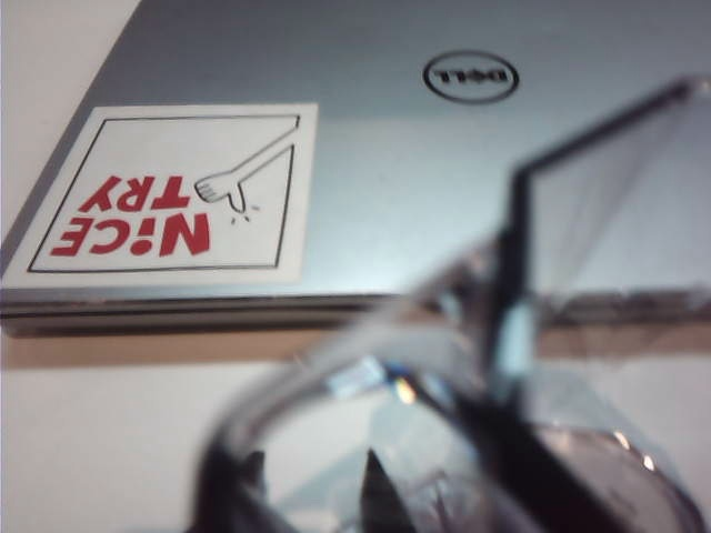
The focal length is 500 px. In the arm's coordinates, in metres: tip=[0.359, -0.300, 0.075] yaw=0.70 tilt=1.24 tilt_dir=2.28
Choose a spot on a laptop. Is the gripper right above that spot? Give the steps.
Laptop: pixel (367, 146)
Spot straight below the gripper: (327, 526)
Gap right in the picture ≈ 0.007 m
Gap up in the picture ≈ 0.125 m
Picture right, in the arm's axes = (cos(yaw), sin(yaw)) = (cos(0.70), sin(0.70)) = (0.765, 0.644)
Picture up, in the arm's axes = (-sin(yaw), cos(yaw)) = (-0.644, 0.765)
Move = gap right * picture right + gap up * picture up = 0.007 * (0.765, 0.644) + 0.125 * (-0.644, 0.765) = (-0.075, 0.100) m
New position = tip + move = (0.359, -0.300) + (-0.075, 0.100) = (0.284, -0.200) m
Distance to move = sqrt((-0.075)^2 + 0.100^2) = 0.125 m
Lined up (within 0.02 m)? 0.125 >= 0.02, so no
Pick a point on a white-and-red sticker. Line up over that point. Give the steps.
White-and-red sticker: pixel (179, 194)
Spot straight below the gripper: (327, 526)
Gap right in the picture ≈ -0.057 m
Gap up in the picture ≈ 0.098 m
Picture right, in the arm's axes = (cos(yaw), sin(yaw)) = (cos(0.70), sin(0.70)) = (0.765, 0.644)
Picture up, in the arm's axes = (-sin(yaw), cos(yaw)) = (-0.644, 0.765)
Move = gap right * picture right + gap up * picture up = -0.057 * (0.765, 0.644) + 0.098 * (-0.644, 0.765) = (-0.107, 0.038) m
New position = tip + move = (0.359, -0.300) + (-0.107, 0.038) = (0.252, -0.262) m
Distance to move = sqrt((-0.107)^2 + 0.038^2) = 0.114 m
Lined up before moving (within 0.02 m)? 0.114 >= 0.02, so no
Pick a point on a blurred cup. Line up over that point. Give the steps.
Blurred cup: pixel (578, 255)
Spot straight below the gripper: (327, 526)
Gap right in the picture ≈ 0.073 m
Gap up in the picture ≈ 0.072 m
Picture right, in the arm's axes = (cos(yaw), sin(yaw)) = (cos(0.70), sin(0.70)) = (0.765, 0.644)
Picture up, in the arm's axes = (-sin(yaw), cos(yaw)) = (-0.644, 0.765)
Move = gap right * picture right + gap up * picture up = 0.073 * (0.765, 0.644) + 0.072 * (-0.644, 0.765) = (0.009, 0.102) m
New position = tip + move = (0.359, -0.300) + (0.009, 0.102) = (0.368, -0.198) m
Distance to move = sqrt(0.009^2 + 0.102^2) = 0.102 m
Lined up before moving (within 0.02 m)? 0.102 >= 0.02, so no
